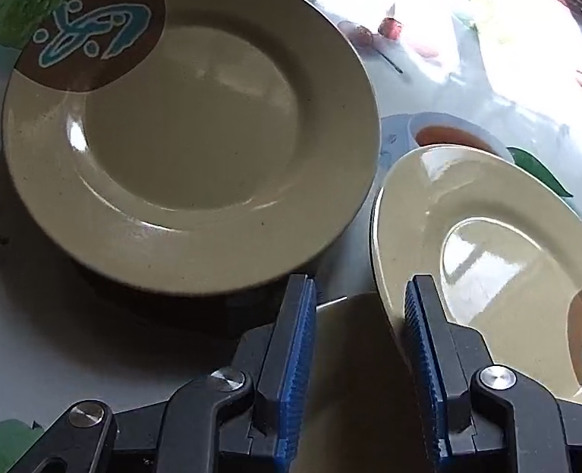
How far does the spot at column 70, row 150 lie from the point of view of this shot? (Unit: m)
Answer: 0.151 metres.
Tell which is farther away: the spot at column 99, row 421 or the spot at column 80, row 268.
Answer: The spot at column 80, row 268.
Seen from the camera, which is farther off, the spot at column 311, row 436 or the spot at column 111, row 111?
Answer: The spot at column 111, row 111.
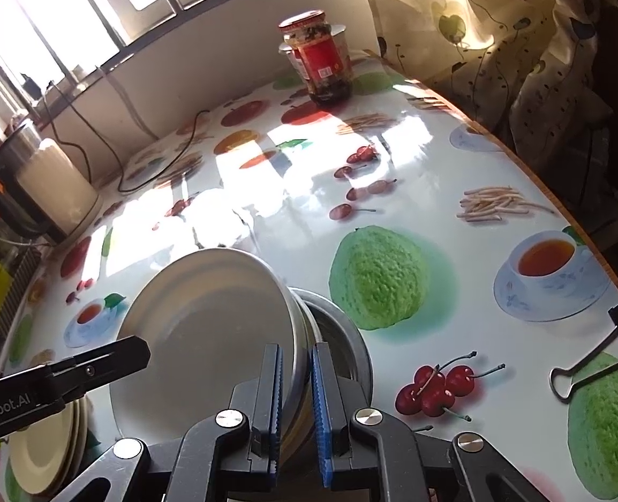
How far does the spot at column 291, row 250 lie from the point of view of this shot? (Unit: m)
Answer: 0.278 metres.
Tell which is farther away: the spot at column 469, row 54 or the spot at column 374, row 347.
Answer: The spot at column 469, row 54.
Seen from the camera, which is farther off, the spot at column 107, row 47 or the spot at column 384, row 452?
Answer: The spot at column 107, row 47.
